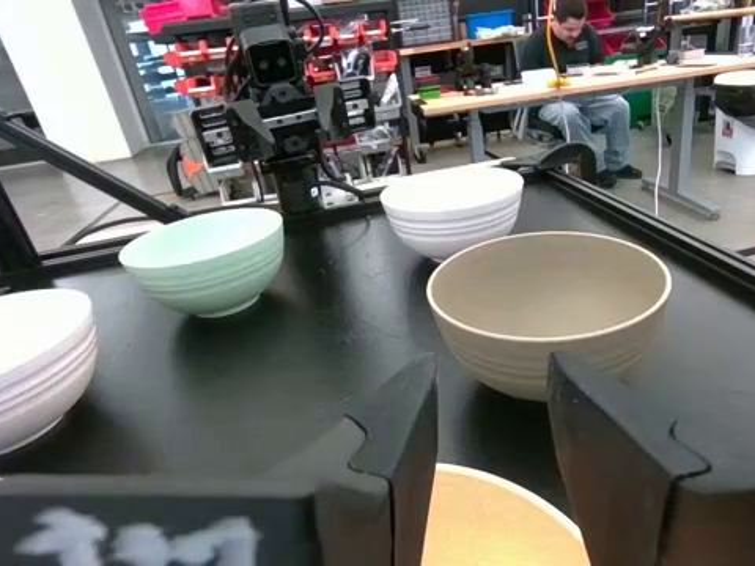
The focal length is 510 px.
To drag the beige bowl near (540,293) away from the centre of the photo, which way should it be pulled, right or left?
right

Would turning the camera right reduce the error in centring the beige bowl near (540,293)?
yes

